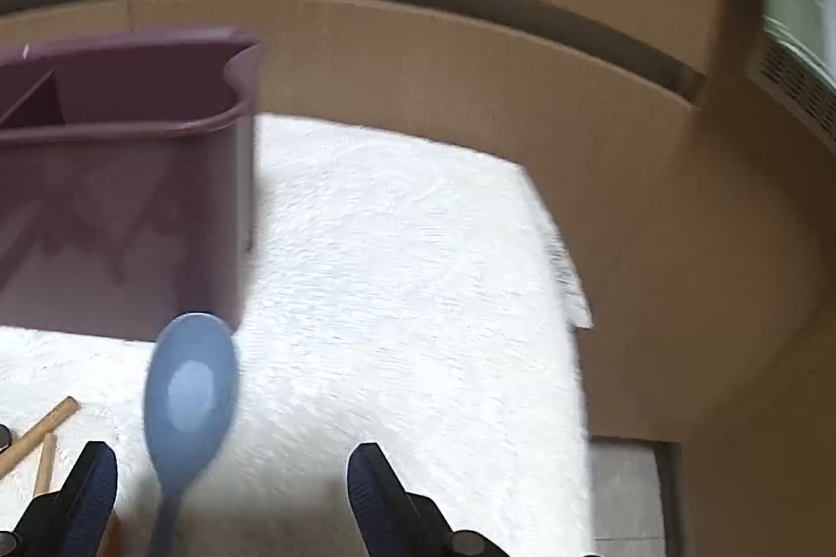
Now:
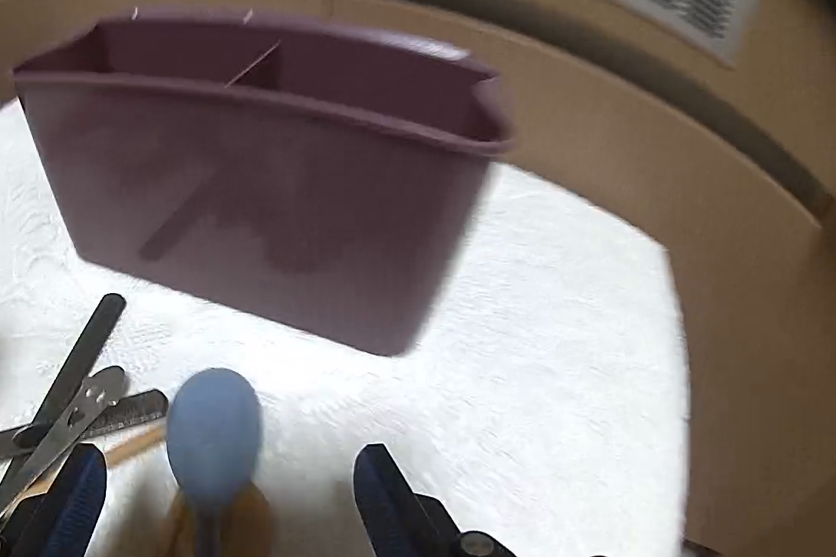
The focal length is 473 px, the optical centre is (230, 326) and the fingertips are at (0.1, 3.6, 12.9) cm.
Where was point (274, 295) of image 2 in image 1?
[98, 309]
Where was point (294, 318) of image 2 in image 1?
[114, 326]
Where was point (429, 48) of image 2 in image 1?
[198, 34]
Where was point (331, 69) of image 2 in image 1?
[103, 82]
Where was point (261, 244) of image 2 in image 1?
[83, 263]
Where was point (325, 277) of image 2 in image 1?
[138, 282]
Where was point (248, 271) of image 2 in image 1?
[75, 292]
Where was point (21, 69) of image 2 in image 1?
out of view
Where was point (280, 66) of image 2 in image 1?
[58, 93]
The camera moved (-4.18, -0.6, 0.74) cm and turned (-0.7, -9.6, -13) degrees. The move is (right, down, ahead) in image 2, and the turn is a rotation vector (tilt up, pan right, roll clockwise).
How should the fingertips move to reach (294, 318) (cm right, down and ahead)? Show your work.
Same point in image 1: (114, 326)
Lens distortion: small
Corrected for the turn = (114, 326) rotated by (0.7, 9.6, 13) degrees = (198, 304)
Shift in x = 198 − 294 = -96 px
Pixels from centre = 198 − 230 = -32 px
Depth = (focal length × move right − pixels from centre × move ahead) / shift = (473 × (-4.18) − (-32) × 0.74) / (-96) = (-1977.14 − (-23.68)) / (-96) = -1953.46 / (-96) = 20.3 cm
Right of the camera = (x − centre x) × depth / focal length = (294 − 230) × 20.3 / 473 = 2.7 cm
Down from the camera = (y − centre y) × depth / focal length = (318 − 326) × 20.3 / 473 = -0.3 cm
Offset = (right, down, depth) − fingertips = (2.7, -0.3, 20.3) − (0.1, 3.6, 12.9) = (2.6, -3.9, 7.4) cm
Would closing now pinch that exact spot? no
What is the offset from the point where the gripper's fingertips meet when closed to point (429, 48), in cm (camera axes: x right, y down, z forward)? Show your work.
Same point in image 1: (198, 34)
Lens distortion: too large to triangulate
Estimated depth ≈ 15.6 cm
Right of the camera ≈ 8.1 cm
Down from the camera ≈ -11.3 cm
Offset = (right, down, depth) − fingertips = (8.1, -11.3, 15.6) − (0.1, 3.6, 12.9) = (8.0, -14.9, 2.7) cm
Would closing now pinch that exact spot? no
